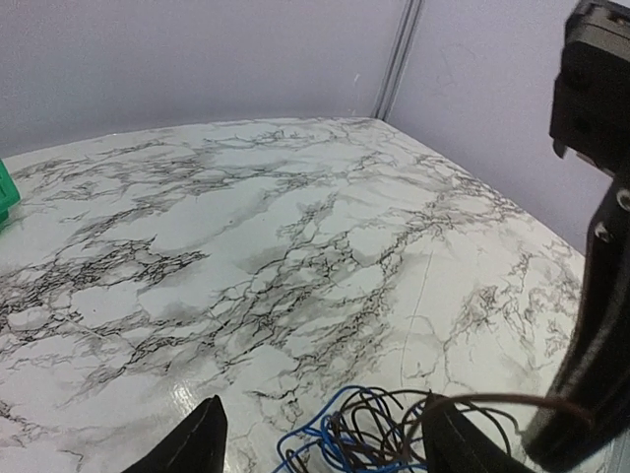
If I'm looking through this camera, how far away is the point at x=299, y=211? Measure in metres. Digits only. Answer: 0.367
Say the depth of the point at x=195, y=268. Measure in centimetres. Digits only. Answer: 26.6
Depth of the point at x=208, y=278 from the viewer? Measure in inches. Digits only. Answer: 10.3
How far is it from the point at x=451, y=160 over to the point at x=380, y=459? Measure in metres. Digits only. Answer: 0.678
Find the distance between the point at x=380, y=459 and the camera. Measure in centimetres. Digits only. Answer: 17.2
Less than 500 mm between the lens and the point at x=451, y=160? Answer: No
